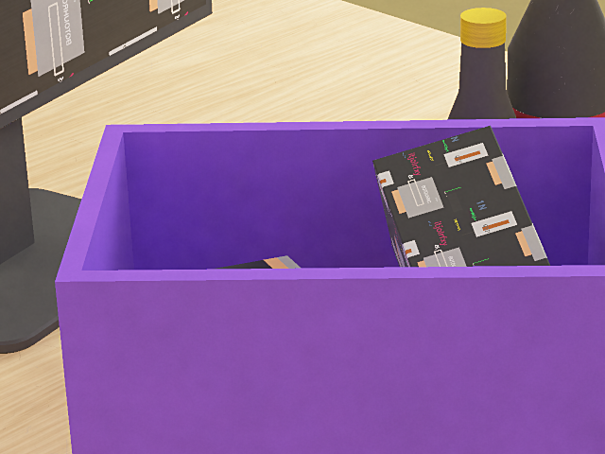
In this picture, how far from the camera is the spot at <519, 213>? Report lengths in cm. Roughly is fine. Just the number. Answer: 102
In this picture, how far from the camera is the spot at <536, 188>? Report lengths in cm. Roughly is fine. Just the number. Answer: 114
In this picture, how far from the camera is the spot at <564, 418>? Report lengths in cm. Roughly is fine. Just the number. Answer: 99
